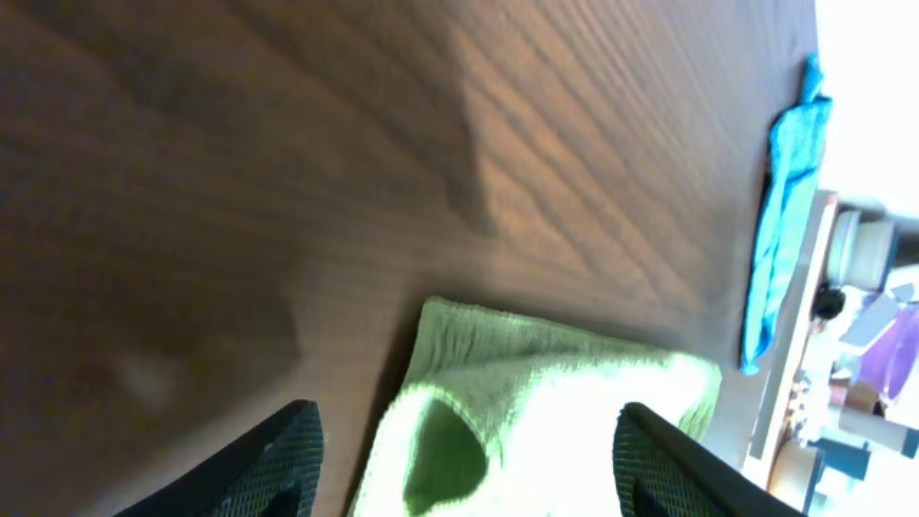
[INFO] the yellow-green terry cloth at [493, 443] distance from lens: 11.4 centimetres
[INFO] the yellow-green terry cloth at [493, 443] left/right from fingers: Right 0.8 centimetres
[INFO] Vertical TCP aim correction toward the yellow-green terry cloth at [493, 443] (wrist cam): Down
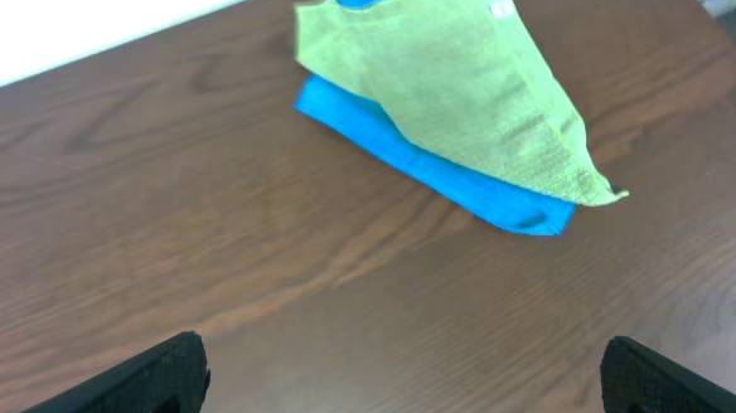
[INFO] the yellow-green terry cloth at [432, 54] distance from lens: 41.6 centimetres
[INFO] the yellow-green terry cloth at [432, 54] left/right from fingers: Right 3.1 centimetres
[INFO] Vertical TCP aim correction toward the yellow-green terry cloth at [432, 54] (wrist cam): Up
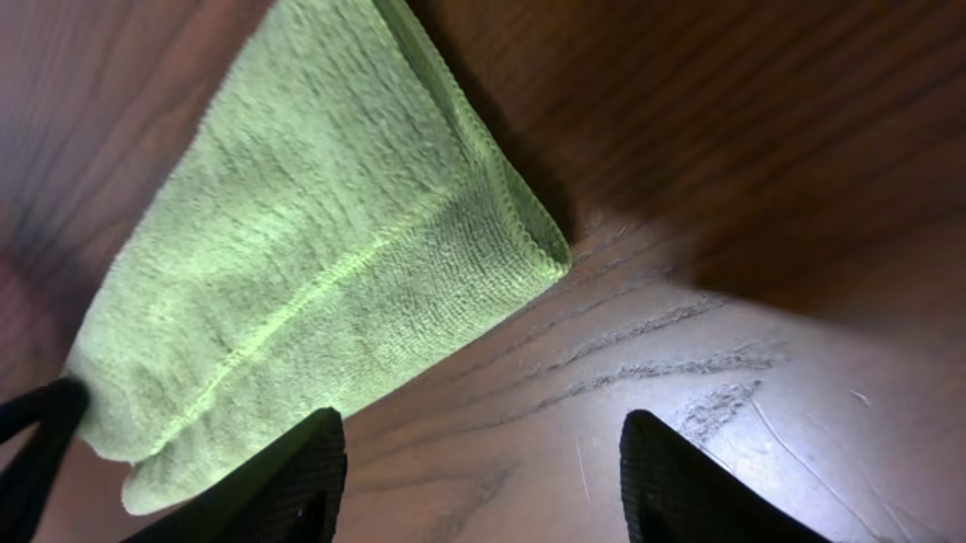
[INFO] the yellow-green terry cloth at [347, 239] distance from lens: 15.4 centimetres
[INFO] the yellow-green terry cloth at [347, 239] left/right from fingers: Left 4.2 centimetres
[INFO] Vertical TCP aim correction toward the yellow-green terry cloth at [347, 239] (wrist cam): Up
